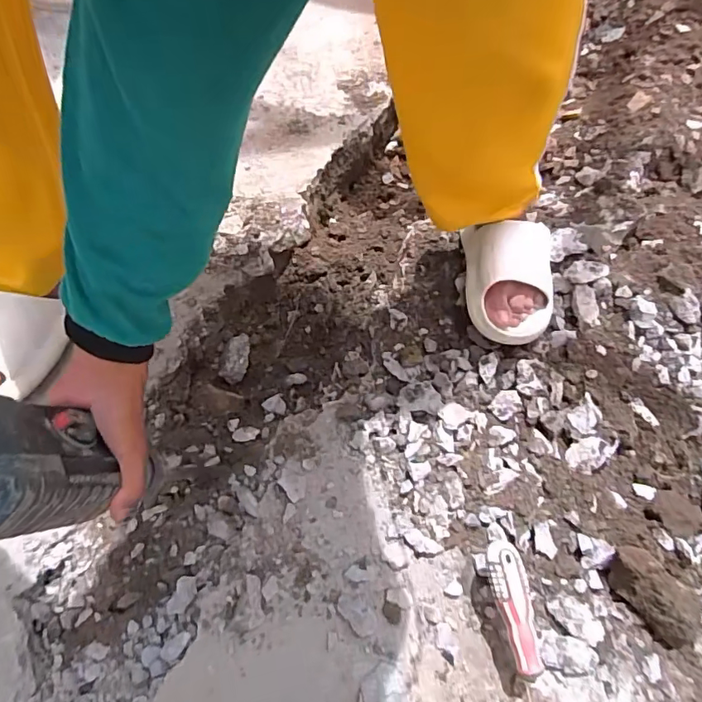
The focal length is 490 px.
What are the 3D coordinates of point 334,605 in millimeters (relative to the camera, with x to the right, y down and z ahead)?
(-18, 268, 528)

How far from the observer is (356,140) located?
89.5 centimetres

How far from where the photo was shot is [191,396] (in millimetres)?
703

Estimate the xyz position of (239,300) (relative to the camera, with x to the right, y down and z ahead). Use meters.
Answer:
(-0.170, -0.078, 0.745)

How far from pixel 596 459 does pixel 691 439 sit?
13.1cm

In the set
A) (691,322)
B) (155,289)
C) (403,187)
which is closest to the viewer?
(155,289)

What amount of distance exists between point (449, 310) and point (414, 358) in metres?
0.102

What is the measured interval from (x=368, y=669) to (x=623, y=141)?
0.831m

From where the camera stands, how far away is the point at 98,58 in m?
0.232

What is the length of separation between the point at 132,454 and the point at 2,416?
10.2 cm

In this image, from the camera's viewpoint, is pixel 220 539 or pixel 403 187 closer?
pixel 220 539

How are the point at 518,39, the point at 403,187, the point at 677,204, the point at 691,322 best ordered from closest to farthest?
the point at 518,39 → the point at 691,322 → the point at 677,204 → the point at 403,187

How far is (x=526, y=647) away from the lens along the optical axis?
1.519 ft

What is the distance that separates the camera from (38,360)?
23.00 inches

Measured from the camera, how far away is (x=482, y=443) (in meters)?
0.597

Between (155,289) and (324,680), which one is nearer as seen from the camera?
(155,289)

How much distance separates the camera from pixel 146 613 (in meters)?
0.539

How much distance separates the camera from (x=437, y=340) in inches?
26.97

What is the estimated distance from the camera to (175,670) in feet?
1.653

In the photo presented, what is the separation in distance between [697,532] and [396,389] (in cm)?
36.4

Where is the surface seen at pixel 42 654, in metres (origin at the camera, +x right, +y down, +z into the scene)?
(-0.321, 0.315, 0.513)

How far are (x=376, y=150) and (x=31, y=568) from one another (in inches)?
34.54

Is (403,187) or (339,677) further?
(403,187)
